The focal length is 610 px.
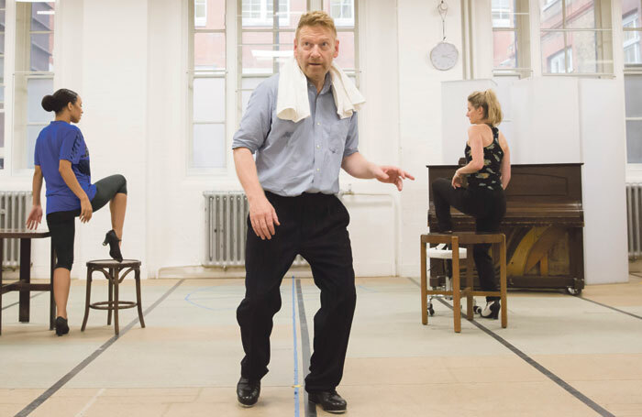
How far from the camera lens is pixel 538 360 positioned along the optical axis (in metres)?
2.95

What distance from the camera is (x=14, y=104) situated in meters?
6.79

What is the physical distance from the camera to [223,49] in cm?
704

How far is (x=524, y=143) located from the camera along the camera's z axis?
5.88 meters

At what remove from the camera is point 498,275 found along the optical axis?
516cm

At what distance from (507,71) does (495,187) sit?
348 cm

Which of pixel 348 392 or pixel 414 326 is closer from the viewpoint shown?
pixel 348 392

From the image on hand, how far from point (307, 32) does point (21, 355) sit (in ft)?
7.49

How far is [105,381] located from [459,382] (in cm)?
152

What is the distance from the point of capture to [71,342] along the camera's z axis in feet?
11.4

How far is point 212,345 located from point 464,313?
6.16 feet

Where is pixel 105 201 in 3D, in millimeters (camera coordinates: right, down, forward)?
(-1305, -45, 3709)

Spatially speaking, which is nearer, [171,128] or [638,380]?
[638,380]

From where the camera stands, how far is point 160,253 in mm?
6723

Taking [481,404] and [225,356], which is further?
[225,356]

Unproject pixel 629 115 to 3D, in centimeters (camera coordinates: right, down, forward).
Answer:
(355, -107, 704)

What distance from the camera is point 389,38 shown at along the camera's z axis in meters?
6.89

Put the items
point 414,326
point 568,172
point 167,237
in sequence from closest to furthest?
point 414,326
point 568,172
point 167,237

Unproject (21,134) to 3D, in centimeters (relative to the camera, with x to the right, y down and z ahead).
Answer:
(-337, -84, 687)

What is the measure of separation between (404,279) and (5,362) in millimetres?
4210

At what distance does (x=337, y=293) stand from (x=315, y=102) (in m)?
0.69

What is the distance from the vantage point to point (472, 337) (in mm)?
3502

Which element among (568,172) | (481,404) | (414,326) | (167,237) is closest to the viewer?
(481,404)
